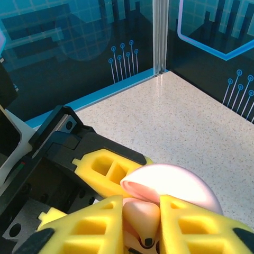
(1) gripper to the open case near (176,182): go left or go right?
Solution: Right
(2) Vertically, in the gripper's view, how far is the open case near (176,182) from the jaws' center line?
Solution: 0.5 inches up
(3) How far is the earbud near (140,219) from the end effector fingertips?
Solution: 0.3 inches
